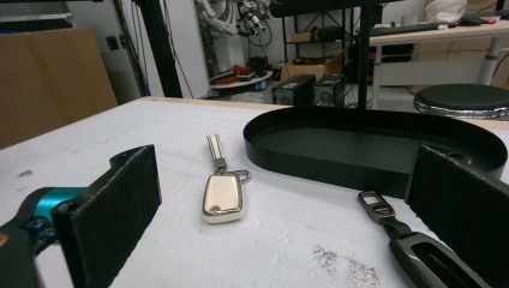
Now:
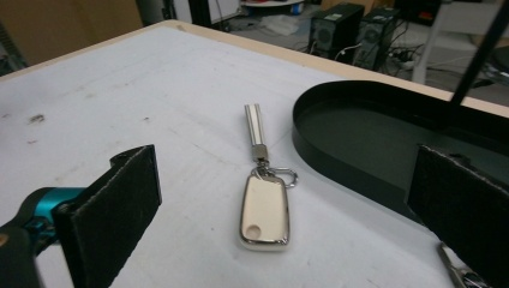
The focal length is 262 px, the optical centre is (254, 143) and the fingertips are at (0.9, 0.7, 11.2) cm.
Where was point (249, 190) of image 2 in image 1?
[209, 184]
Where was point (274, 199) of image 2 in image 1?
[230, 186]
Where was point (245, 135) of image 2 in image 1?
[208, 157]
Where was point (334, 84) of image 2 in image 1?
[276, 112]
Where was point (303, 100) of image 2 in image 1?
[252, 125]
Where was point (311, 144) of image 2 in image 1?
[260, 148]
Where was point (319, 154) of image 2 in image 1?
[268, 153]
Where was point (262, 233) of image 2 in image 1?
[221, 208]
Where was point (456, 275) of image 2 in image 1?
[369, 209]
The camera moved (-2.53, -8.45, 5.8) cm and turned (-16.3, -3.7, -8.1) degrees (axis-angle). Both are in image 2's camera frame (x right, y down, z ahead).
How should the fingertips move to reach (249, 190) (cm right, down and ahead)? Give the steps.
In image 1: (209, 184)
Lens distortion: small
With the camera's turn undone = (209, 184) rotated by (16.3, 3.7, 8.1) degrees = (226, 104)
Shift in y = 104 - 190 = -86 px
Pixels from centre = 104 - 143 = -39 px
Depth = (focal length · move down - pixels from centre · move ahead) / shift = (262 · (-8.45) - (-39) · 5.8) / (-86) = (-2213.9 - (-226.2)) / (-86) = -1987.7 / (-86) = 23.1 cm
Right of the camera = (x - centre x) · depth / focal length = (249 - 254) · 23.1 / 262 = -0.4 cm
Down from the camera = (y - centre y) · depth / focal length = (190 - 143) · 23.1 / 262 = 4.1 cm
Offset = (right, down, depth) - fingertips = (-0.4, 4.1, 23.1) - (0.9, 0.7, 11.2) = (-1.3, 3.4, 11.9) cm
If I closed now, would that point be between the fingertips? no
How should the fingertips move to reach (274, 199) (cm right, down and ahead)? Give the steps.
In image 1: (230, 186)
Lens distortion: small
With the camera's turn undone = (230, 186) rotated by (16.3, 3.7, 8.1) degrees = (247, 109)
Shift in y = 109 - 199 = -90 px
Pixels from centre = 109 - 143 = -34 px
Depth = (focal length · move down - pixels from centre · move ahead) / shift = (262 · (-8.45) - (-34) · 5.8) / (-90) = (-2213.9 - (-197.2)) / (-90) = -2016.7 / (-90) = 22.4 cm
Right of the camera = (x - centre x) · depth / focal length = (274 - 254) · 22.4 / 262 = 1.7 cm
Down from the camera = (y - centre y) · depth / focal length = (199 - 143) · 22.4 / 262 = 4.8 cm
Offset = (right, down, depth) - fingertips = (1.7, 4.8, 22.4) - (0.9, 0.7, 11.2) = (0.8, 4.1, 11.2) cm
If I closed now, would that point be between the fingertips? no
